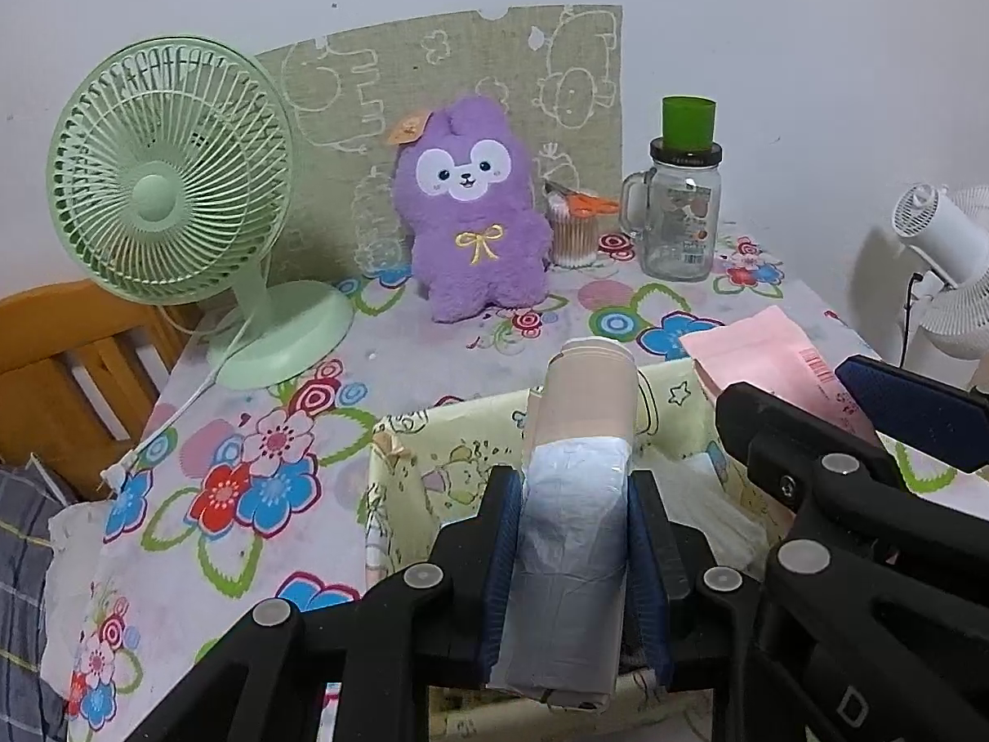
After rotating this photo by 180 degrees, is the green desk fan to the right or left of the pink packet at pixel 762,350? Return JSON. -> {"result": "right"}
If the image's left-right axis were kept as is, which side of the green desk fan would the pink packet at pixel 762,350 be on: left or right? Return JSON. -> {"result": "right"}
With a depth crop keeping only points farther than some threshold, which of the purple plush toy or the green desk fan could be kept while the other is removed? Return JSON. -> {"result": "the purple plush toy"}
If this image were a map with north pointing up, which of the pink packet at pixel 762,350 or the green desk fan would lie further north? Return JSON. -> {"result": "the green desk fan"}
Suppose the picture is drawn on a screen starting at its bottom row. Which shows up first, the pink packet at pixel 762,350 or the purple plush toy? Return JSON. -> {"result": "the pink packet"}
